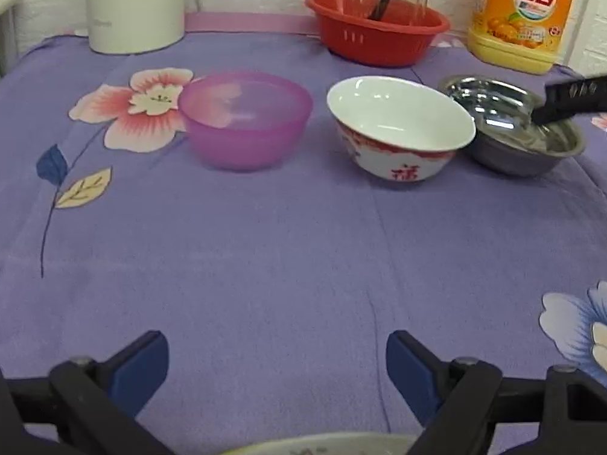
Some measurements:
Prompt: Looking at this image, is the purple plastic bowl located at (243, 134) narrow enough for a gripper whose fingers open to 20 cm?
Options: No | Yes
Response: Yes

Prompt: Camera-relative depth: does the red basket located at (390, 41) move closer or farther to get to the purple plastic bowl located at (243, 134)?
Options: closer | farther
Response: closer

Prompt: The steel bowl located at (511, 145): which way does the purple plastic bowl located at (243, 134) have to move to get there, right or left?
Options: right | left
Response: right

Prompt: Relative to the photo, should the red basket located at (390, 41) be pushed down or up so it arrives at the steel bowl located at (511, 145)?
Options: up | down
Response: down

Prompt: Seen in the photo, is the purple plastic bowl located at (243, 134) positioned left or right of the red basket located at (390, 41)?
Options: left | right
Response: left

